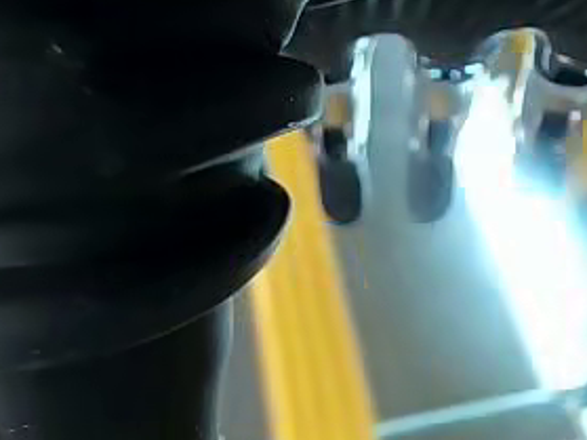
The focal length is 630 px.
**camera distance: pixel (177, 205) less than pixel (428, 13)?**
Yes.

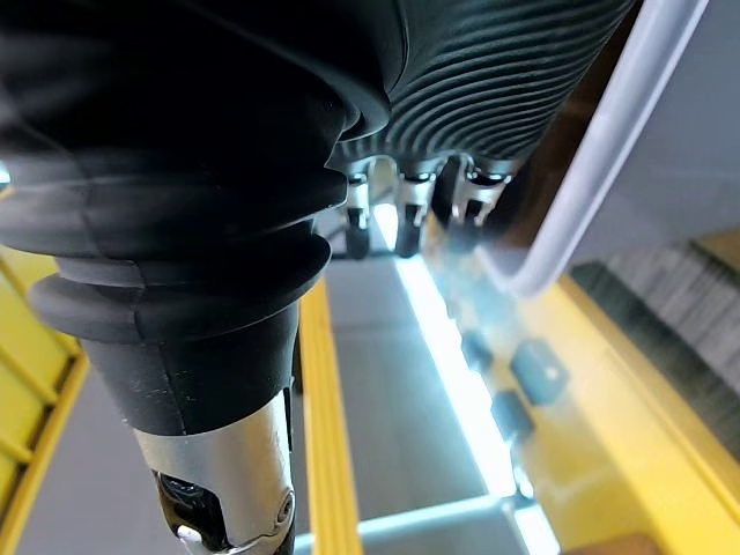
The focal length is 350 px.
**camera distance: pixel (142, 167) less than pixel (387, 112)?**
Yes.

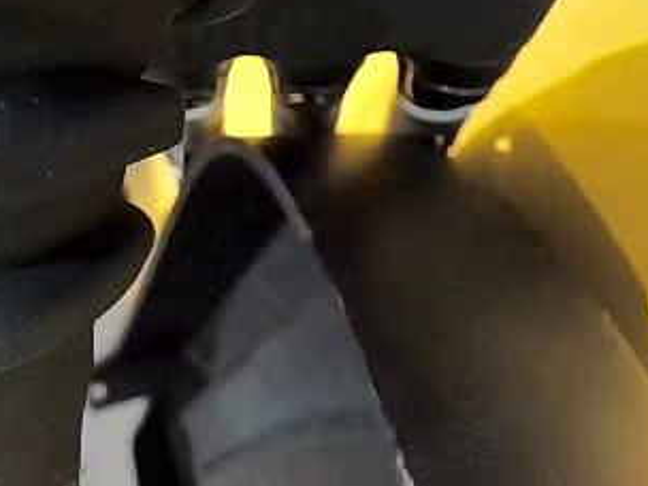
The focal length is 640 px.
**camera distance: pixel (501, 50) less than pixel (45, 467)?**
No.

